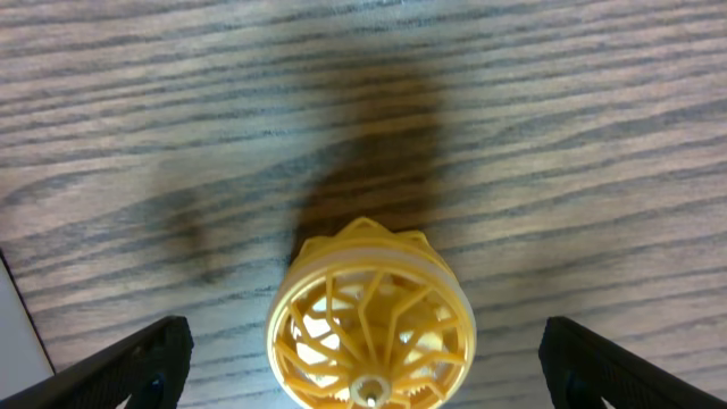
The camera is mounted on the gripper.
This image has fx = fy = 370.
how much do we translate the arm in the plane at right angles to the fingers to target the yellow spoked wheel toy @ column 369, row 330 Right by 0.2 cm; up by 1.2 cm
